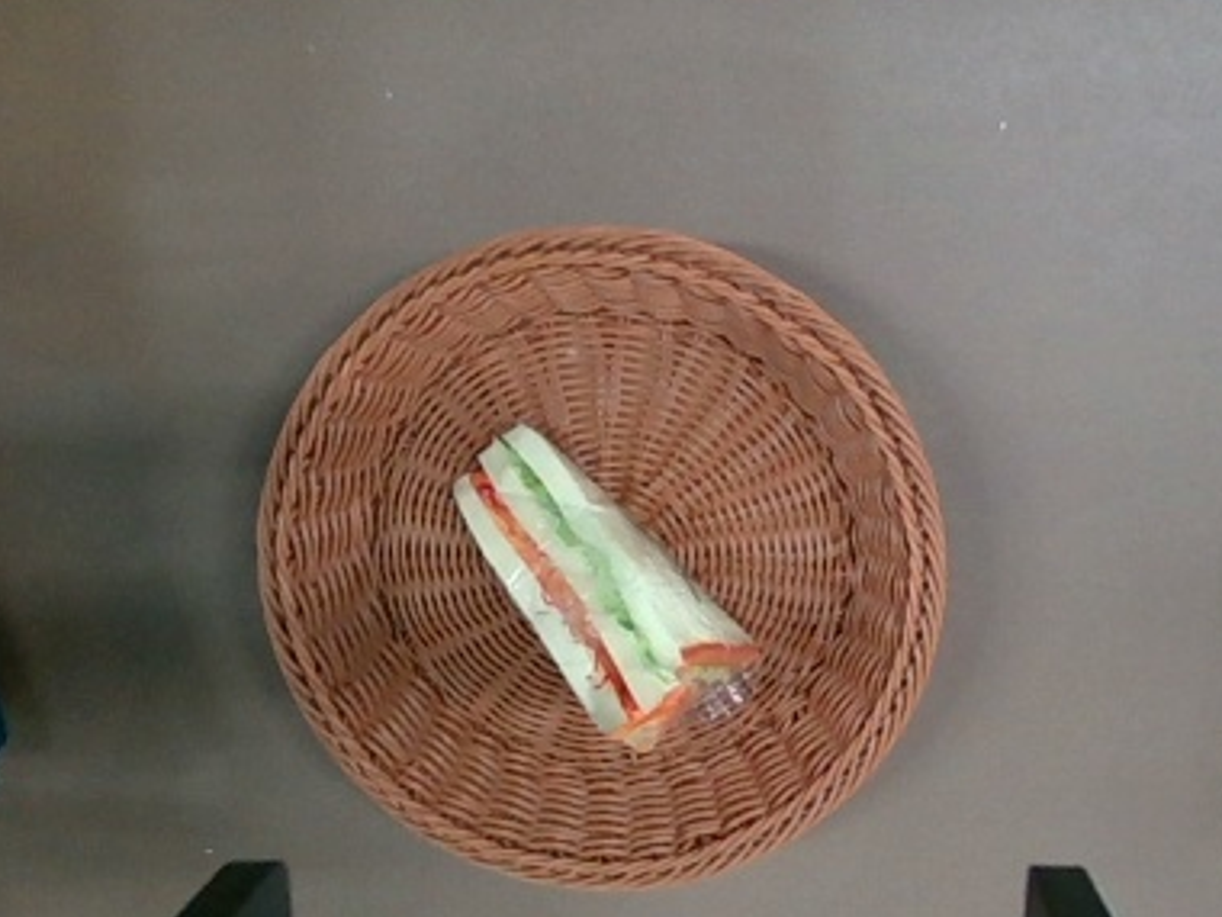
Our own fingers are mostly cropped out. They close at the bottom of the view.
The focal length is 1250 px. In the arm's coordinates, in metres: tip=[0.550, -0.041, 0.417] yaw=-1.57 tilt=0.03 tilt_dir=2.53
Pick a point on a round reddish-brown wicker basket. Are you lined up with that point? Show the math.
Round reddish-brown wicker basket: at (364, 468)
Where the gripper would land: (743, 432)
Error right in the image ≈ -0.167 m
Error up in the image ≈ -0.014 m
Image right, in the arm's axes = (cos(yaw), sin(yaw)) = (cos(-1.57), sin(-1.57)) = (0.001, -1.000)
Image up, in the arm's axes = (-sin(yaw), cos(yaw)) = (1.000, 0.001)
Move = error right · image right + error up · image up = -0.167 · (0.001, -1.000) + (-0.014) · (1.000, 0.001) = (-0.014, 0.167) m
Goal = tip + move = (0.550, -0.041) + (-0.014, 0.167) = (0.536, 0.126) m
Distance to move = √((-0.014)² + 0.167²) = 0.168 m
Lined up (within 0.02 m)? 0.168 ≥ 0.02, so no
